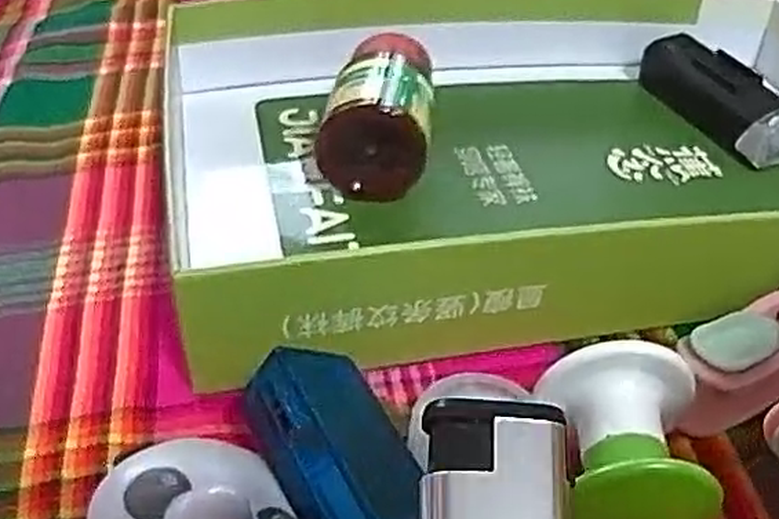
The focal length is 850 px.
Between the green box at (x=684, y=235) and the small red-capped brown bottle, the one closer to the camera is the green box.
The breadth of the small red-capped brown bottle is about 0.03 m.
